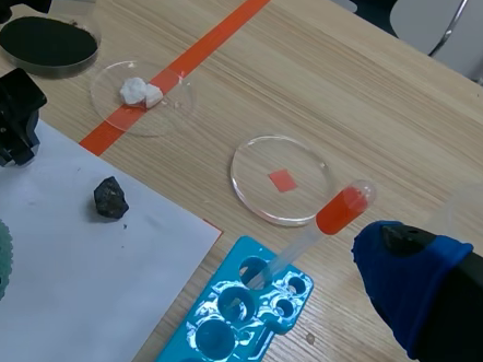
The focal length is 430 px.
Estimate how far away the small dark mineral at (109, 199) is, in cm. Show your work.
Actual span ≈ 2.9 cm
Endpoints: (103, 180), (116, 219)
Span in pixels = sqrt((116 - 103)^2 + (219 - 180)^2) = 41 px
Depth = focal length * actual span / span in pixels = 430 * 2.9 / 41 = 30.4 cm
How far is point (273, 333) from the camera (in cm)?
28.6
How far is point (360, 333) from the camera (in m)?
0.315
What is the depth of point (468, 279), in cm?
7.9
